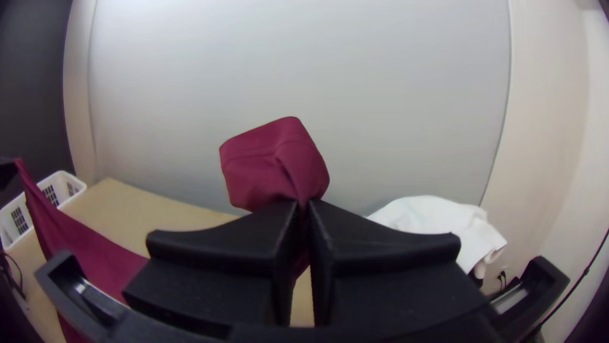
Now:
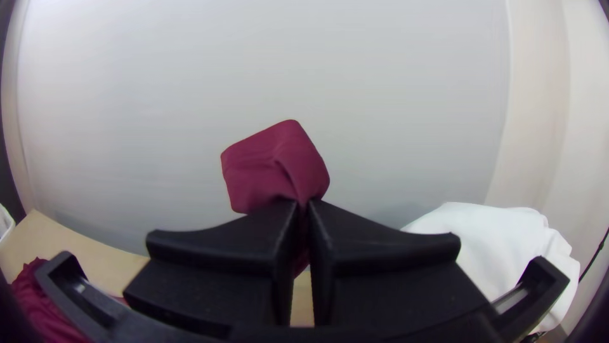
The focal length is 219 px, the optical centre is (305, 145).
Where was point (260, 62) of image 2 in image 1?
[312, 94]
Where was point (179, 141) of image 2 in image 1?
hidden
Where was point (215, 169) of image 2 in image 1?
hidden
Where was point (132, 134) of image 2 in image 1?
[220, 130]
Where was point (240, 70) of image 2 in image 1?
[299, 98]
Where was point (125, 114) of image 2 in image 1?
[216, 116]
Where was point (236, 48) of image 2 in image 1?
[298, 83]
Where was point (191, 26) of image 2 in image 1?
[267, 65]
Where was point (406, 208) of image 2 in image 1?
hidden
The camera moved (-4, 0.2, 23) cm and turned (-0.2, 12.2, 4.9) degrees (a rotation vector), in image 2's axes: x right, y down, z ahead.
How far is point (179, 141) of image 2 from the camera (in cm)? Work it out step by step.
In image 1: hidden, so can't triangulate
Estimated depth ≈ 37.2 cm
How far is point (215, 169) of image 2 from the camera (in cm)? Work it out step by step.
In image 1: hidden, so can't triangulate
Estimated depth ≈ 39.7 cm
